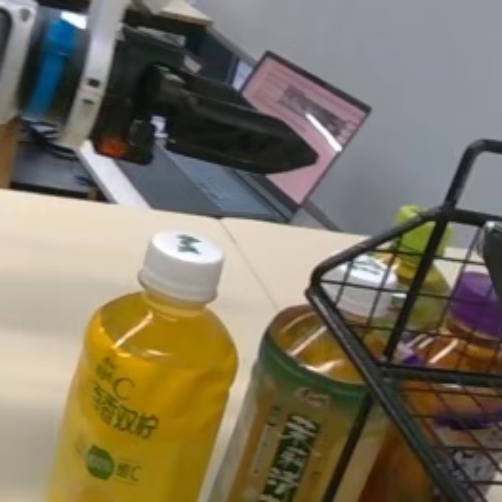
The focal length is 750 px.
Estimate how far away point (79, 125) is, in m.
0.351
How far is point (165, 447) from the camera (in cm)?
29.6
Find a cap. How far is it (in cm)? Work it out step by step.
Position in the image: (182, 268)
Opposite edges: (146, 257), (220, 276)
Size in pixels = √((220 − 146)² + (276 − 257)²) = 76 px
Physical size ≈ 3.0 cm
Distance from the camera = focal length × physical size ÷ size in pixels = 750 × 3.0 ÷ 76 = 29.6 cm
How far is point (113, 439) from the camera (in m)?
0.293
